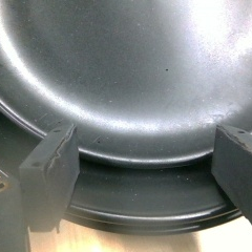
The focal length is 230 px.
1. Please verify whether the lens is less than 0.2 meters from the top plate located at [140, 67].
yep
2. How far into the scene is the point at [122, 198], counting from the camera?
0.098 meters
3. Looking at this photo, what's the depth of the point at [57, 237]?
0.114 meters
